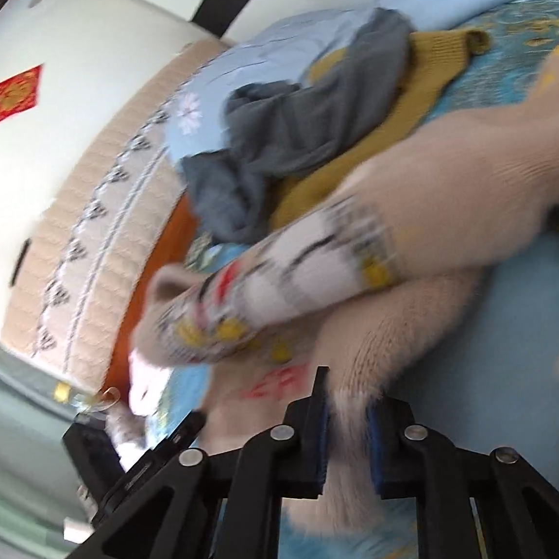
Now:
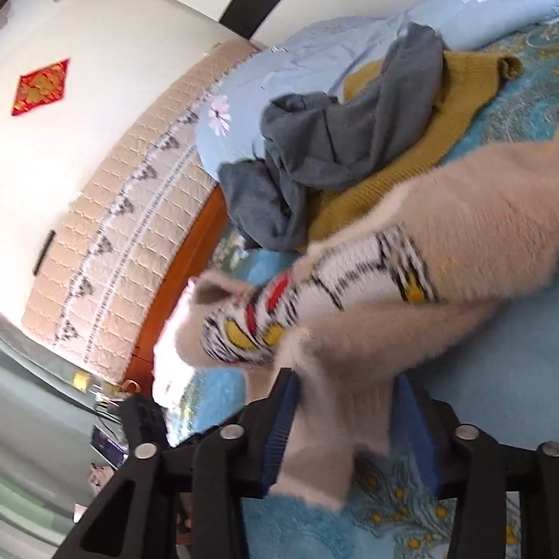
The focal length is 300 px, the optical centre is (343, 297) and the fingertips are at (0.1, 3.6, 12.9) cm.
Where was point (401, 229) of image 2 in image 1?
[356, 200]
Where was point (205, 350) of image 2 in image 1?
[167, 350]
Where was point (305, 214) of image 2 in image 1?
[267, 204]
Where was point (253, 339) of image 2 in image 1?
[207, 333]
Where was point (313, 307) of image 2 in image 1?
[263, 294]
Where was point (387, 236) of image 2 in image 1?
[335, 209]
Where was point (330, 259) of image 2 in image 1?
[278, 241]
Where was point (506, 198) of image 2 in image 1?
[470, 156]
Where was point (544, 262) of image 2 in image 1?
[526, 221]
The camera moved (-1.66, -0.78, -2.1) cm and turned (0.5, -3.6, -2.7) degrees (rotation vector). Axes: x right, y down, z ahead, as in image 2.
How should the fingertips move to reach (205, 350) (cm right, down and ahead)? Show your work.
In image 1: (167, 350)
Lens distortion: too large to triangulate
Depth ≈ 23.1 cm
Right of the camera ≈ -11.7 cm
Down from the camera ≈ 4.5 cm
From the fingertips = (right, down, depth) − fingertips = (-11.7, 4.5, 23.1) − (0.1, 3.6, 12.9) = (-11.8, 0.9, 10.2) cm
Between the fingers? no
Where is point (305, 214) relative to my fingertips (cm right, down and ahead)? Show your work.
In image 1: (267, 204)
Lens distortion: too large to triangulate
Depth ≈ 35.5 cm
Right of the camera ≈ -4.7 cm
Down from the camera ≈ -10.1 cm
From the fingertips = (right, down, depth) − fingertips = (-4.7, -10.1, 35.5) − (0.1, 3.6, 12.9) = (-4.8, -13.7, 22.6) cm
Between the fingers? no
